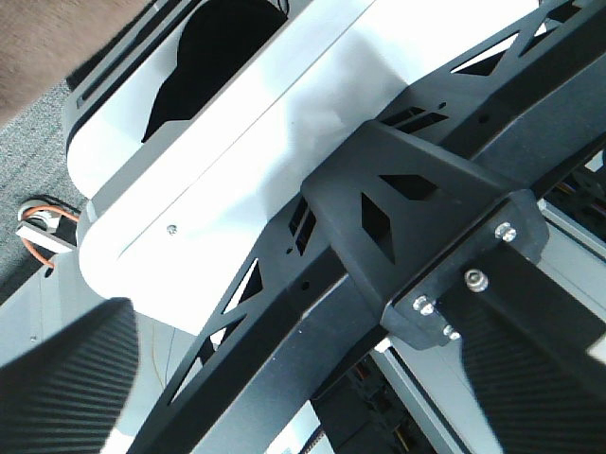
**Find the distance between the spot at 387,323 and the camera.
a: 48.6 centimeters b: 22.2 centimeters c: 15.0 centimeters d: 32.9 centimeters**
b

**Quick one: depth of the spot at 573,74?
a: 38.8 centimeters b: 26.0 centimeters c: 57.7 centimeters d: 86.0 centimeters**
b

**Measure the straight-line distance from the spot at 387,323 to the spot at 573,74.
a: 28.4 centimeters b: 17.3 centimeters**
b

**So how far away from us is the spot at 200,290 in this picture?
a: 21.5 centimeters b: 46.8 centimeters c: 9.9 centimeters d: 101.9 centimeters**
b

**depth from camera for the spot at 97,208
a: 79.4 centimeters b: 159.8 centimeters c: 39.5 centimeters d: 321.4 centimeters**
c

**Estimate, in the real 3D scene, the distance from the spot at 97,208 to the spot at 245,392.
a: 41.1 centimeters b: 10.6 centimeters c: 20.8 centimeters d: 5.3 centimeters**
c

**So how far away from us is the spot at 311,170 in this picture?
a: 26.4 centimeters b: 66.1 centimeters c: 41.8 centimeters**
c

